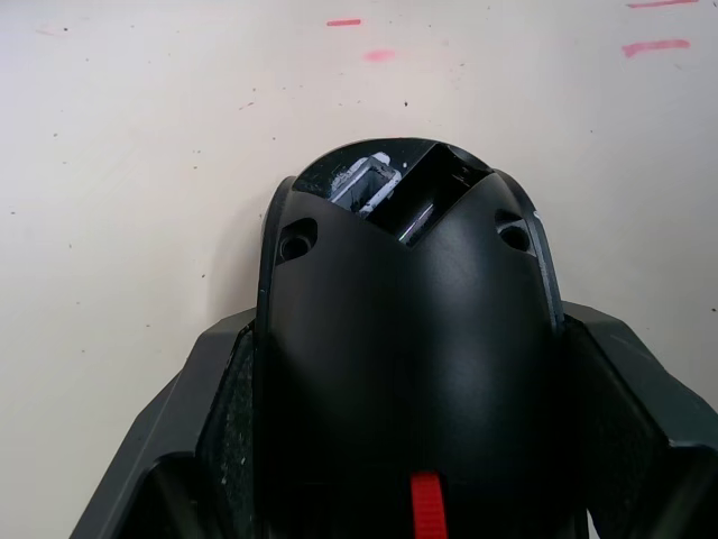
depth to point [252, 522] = 0.07 m.
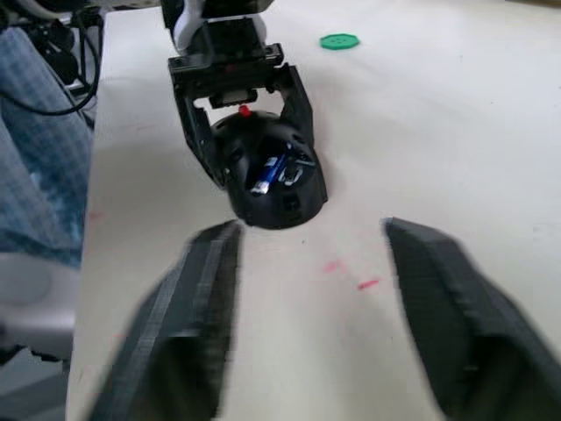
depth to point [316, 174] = 0.20 m.
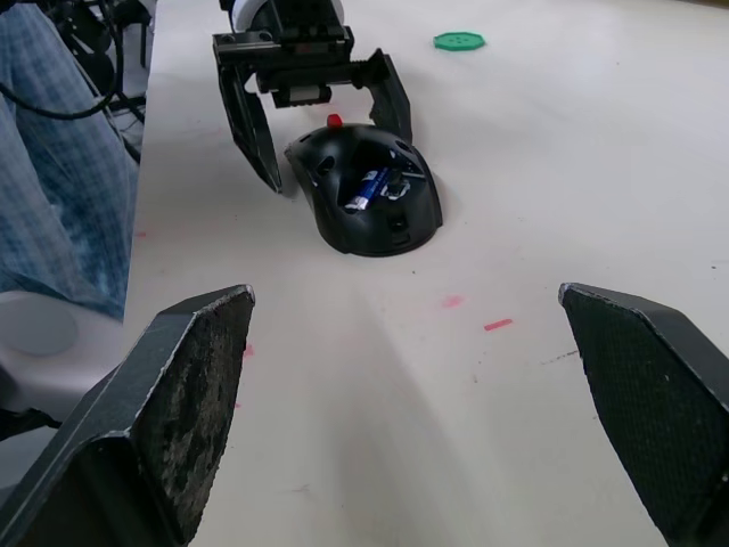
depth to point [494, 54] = 0.40 m.
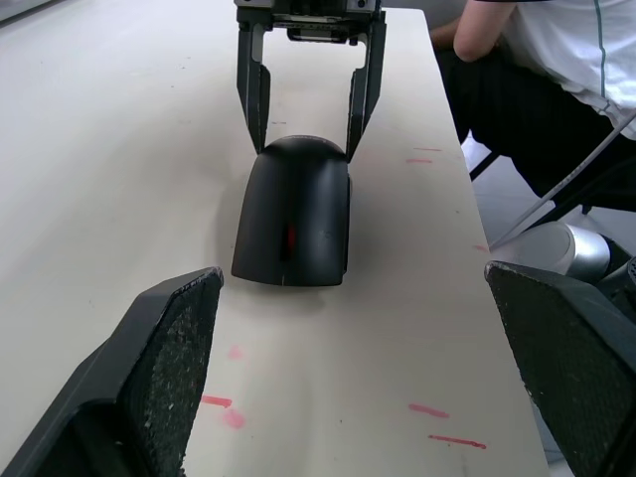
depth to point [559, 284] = 0.08 m.
